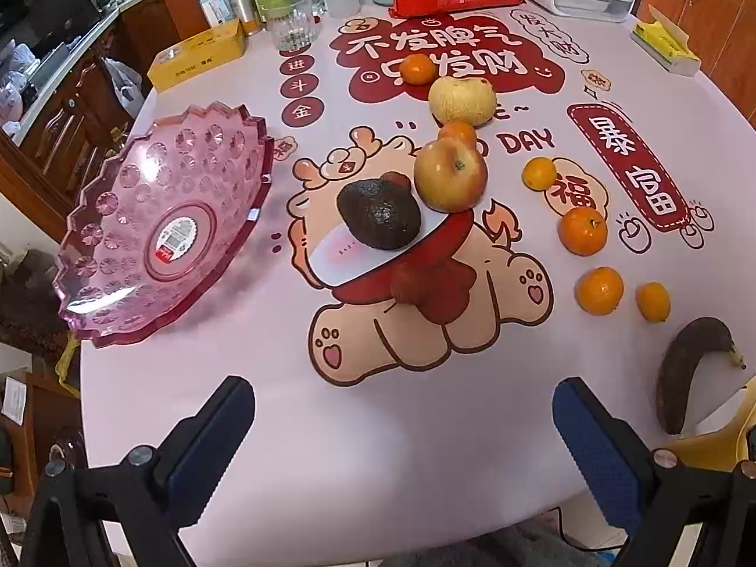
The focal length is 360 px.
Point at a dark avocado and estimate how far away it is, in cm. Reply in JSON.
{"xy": [380, 211], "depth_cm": 26.9}
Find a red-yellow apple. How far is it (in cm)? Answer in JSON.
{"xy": [451, 174], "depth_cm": 27.9}
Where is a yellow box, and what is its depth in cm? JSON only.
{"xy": [222, 43], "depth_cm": 45.3}
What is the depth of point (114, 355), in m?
0.273
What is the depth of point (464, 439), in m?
0.238
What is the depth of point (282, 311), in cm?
28.7
